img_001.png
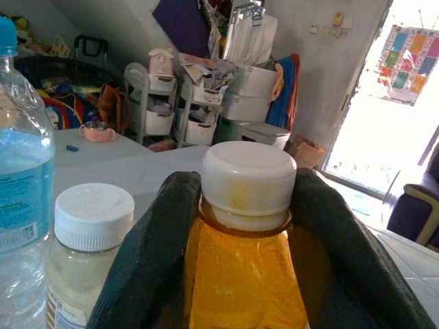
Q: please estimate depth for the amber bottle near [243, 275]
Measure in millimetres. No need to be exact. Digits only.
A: 84
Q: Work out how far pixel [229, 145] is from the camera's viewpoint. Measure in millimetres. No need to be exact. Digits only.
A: 93
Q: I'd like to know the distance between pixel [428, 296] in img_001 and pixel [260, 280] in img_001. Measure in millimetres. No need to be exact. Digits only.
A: 433
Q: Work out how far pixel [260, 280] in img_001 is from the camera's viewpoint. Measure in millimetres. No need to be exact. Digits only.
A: 84
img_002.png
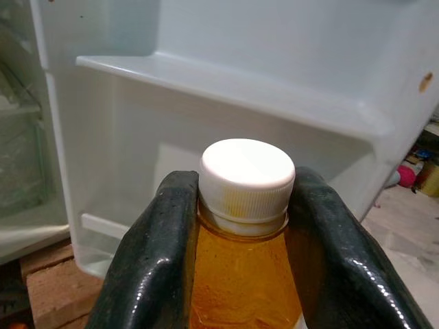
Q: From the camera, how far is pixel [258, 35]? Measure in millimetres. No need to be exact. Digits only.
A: 269
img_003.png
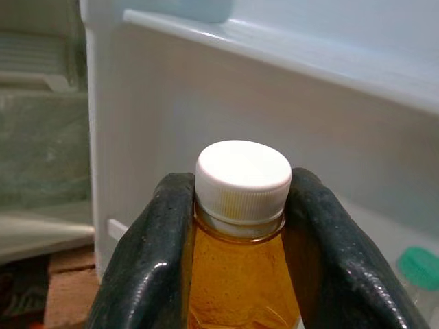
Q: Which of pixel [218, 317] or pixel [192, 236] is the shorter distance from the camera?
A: pixel [192, 236]
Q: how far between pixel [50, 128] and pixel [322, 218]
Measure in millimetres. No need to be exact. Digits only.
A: 499
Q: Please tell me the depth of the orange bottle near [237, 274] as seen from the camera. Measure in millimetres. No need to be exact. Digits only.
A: 82
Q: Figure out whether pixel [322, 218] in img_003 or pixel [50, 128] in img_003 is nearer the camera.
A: pixel [322, 218] in img_003
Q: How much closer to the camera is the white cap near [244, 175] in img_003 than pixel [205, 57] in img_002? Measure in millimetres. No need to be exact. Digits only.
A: 220
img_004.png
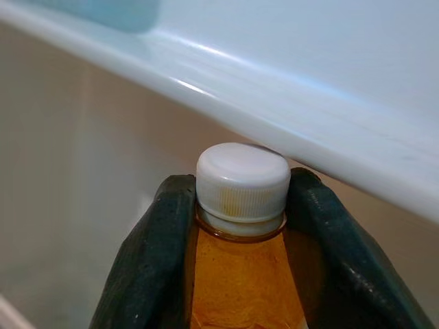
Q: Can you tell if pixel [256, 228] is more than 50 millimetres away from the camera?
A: yep
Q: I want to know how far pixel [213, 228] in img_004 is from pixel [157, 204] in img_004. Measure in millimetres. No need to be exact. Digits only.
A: 17
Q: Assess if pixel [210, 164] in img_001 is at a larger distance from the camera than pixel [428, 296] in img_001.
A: nope
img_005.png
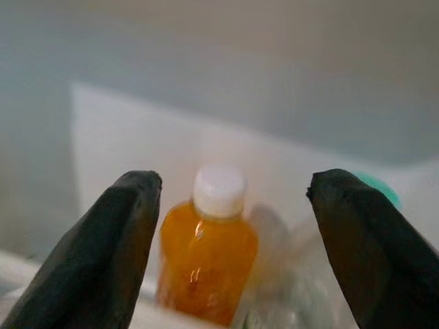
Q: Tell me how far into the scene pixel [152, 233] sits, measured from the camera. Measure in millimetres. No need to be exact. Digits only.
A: 88
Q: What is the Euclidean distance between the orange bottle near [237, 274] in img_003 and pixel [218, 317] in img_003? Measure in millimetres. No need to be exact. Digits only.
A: 24
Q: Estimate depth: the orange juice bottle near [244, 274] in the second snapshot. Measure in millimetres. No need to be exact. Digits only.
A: 85
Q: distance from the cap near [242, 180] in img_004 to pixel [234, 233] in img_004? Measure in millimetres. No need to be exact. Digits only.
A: 16
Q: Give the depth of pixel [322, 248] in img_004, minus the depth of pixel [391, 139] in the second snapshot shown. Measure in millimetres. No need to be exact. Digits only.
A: -170
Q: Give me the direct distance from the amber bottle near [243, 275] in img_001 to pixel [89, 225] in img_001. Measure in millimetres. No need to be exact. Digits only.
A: 74
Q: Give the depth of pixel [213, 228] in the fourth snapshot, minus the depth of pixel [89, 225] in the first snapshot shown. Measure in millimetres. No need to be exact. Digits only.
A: -44
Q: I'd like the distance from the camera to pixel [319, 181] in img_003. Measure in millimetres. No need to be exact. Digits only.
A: 82
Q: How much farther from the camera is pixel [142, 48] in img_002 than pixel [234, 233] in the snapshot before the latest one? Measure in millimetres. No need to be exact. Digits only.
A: 225
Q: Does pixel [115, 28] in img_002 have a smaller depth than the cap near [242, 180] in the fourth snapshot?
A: nope
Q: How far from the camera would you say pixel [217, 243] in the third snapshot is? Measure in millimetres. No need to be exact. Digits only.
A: 77
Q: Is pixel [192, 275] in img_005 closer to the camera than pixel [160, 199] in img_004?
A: nope
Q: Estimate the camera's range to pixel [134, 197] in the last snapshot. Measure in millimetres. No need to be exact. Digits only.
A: 73
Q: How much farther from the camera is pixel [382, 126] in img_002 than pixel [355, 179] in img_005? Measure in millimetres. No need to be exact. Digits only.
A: 155
